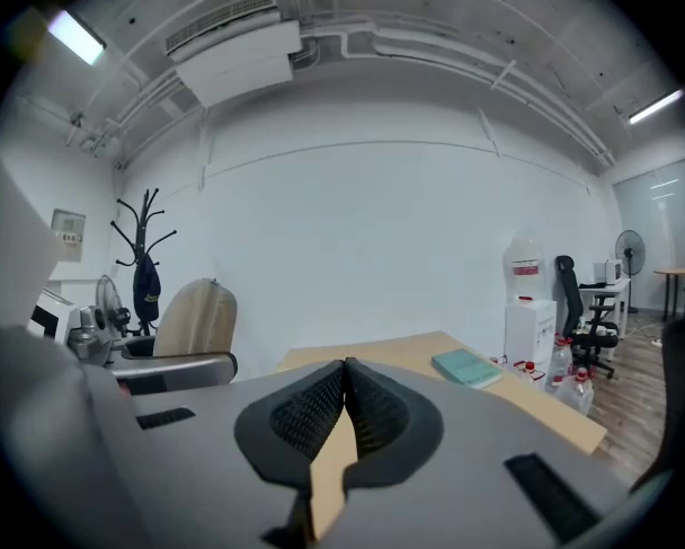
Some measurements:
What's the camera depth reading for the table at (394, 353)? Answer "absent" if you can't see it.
869 mm

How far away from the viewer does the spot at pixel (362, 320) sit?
1109 mm

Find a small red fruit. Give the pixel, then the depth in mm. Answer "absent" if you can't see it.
absent

